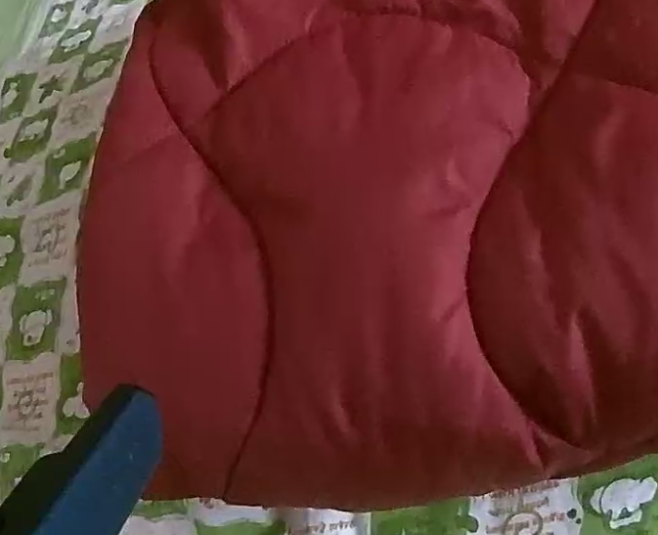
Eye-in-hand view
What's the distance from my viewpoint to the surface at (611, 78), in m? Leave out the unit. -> 0.169
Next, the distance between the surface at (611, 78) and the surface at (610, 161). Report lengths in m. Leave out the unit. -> 0.035
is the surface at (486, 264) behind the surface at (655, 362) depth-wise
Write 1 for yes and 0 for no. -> 1
